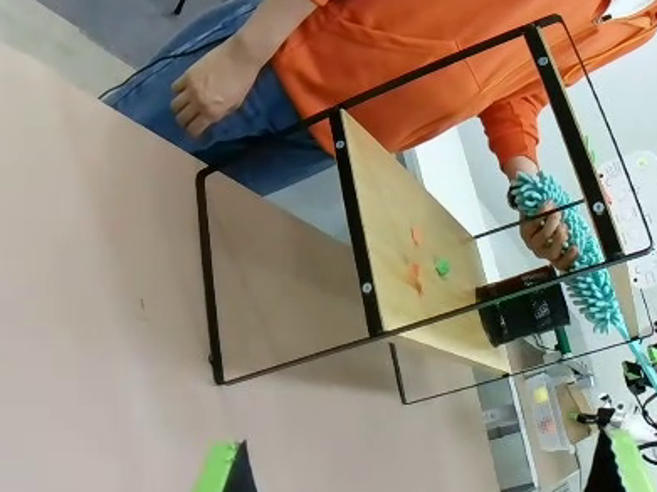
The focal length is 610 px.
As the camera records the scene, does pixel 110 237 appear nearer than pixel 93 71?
Yes

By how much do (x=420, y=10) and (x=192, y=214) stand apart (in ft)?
1.123

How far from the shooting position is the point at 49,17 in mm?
1387

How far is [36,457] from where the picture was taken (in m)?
0.334

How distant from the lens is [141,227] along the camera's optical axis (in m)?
0.515

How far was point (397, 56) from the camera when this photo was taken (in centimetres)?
69.5

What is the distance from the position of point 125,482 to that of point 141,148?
1.005 ft

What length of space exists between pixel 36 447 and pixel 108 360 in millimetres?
98

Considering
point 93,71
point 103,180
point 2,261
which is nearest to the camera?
point 2,261

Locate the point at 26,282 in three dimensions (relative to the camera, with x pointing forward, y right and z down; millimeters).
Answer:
(381, -208, 21)

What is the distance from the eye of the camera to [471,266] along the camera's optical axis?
2.435 feet

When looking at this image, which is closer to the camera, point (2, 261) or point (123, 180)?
point (2, 261)

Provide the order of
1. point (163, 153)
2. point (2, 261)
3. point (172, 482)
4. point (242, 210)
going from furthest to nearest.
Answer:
point (242, 210) > point (163, 153) > point (172, 482) > point (2, 261)

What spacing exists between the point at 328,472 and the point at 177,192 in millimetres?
334

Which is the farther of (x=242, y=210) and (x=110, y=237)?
(x=242, y=210)

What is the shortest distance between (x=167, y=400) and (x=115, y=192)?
0.591 ft

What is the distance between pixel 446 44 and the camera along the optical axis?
68.2 centimetres

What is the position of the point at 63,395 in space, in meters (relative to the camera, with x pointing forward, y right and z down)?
(0.374, -0.181, 0.095)

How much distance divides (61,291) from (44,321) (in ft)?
0.098

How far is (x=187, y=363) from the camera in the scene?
50.1cm

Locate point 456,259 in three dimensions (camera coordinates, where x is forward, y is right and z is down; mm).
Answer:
(683, 146, 15)

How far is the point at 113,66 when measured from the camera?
1577 mm

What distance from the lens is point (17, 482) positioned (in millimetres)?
314
